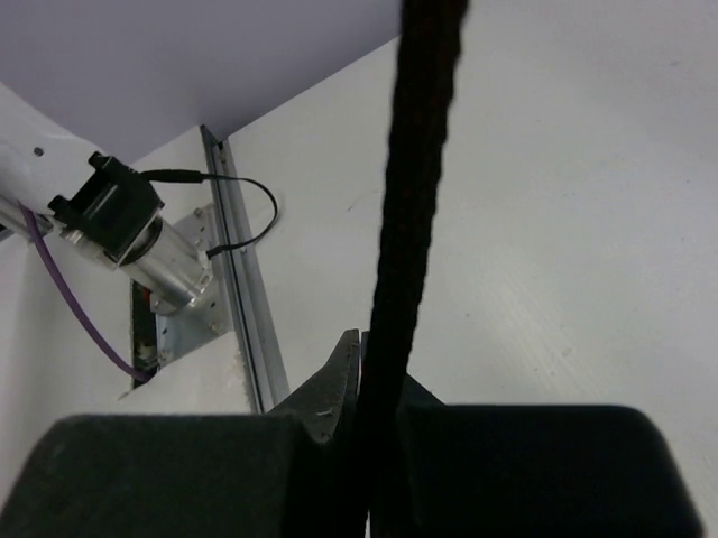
Which is at a greater distance from the camera, pixel x=488, y=280 or pixel x=129, y=129?

Pixel x=129, y=129

What depth would a depth sensor at the camera report for pixel x=651, y=348?

11.4 inches

Is pixel x=189, y=364 nearer to the point the photo was taken from than pixel x=499, y=49?

Yes

Length of the straight line joining pixel x=651, y=348 and pixel x=488, y=280?

4.8 inches

